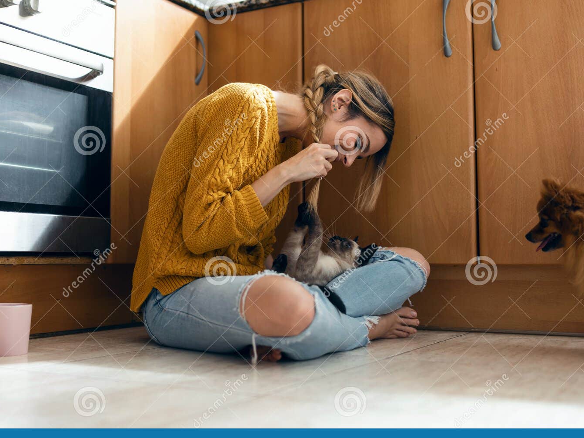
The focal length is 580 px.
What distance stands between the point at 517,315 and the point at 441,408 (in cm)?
94

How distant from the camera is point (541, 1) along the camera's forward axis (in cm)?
154

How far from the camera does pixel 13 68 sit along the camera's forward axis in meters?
1.40

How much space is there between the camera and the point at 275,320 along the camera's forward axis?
3.74 feet

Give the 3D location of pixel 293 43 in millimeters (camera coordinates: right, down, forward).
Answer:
(4, -545, 1805)

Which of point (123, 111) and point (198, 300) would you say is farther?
point (123, 111)

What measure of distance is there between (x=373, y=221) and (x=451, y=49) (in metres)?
0.53

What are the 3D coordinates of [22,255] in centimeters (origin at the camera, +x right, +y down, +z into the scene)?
(-67, 9, 144)

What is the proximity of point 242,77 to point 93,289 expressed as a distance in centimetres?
81

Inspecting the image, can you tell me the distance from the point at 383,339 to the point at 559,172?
629mm

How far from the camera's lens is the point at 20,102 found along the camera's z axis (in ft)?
4.67

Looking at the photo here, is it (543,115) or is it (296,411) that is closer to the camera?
(296,411)

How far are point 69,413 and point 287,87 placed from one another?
1256 mm

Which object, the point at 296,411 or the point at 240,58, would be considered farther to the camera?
the point at 240,58

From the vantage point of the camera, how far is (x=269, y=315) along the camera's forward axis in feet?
3.75

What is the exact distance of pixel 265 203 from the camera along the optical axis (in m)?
1.31

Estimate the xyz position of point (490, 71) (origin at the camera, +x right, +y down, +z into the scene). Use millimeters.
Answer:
(540, -402, 1589)

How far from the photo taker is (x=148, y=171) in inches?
68.9

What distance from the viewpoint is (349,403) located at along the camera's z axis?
85cm

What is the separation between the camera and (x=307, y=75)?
5.86 ft

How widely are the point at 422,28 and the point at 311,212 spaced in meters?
0.62

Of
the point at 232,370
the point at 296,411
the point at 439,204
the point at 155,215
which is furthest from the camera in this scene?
the point at 439,204

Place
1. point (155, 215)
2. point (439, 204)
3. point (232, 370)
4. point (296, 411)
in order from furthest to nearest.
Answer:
1. point (439, 204)
2. point (155, 215)
3. point (232, 370)
4. point (296, 411)
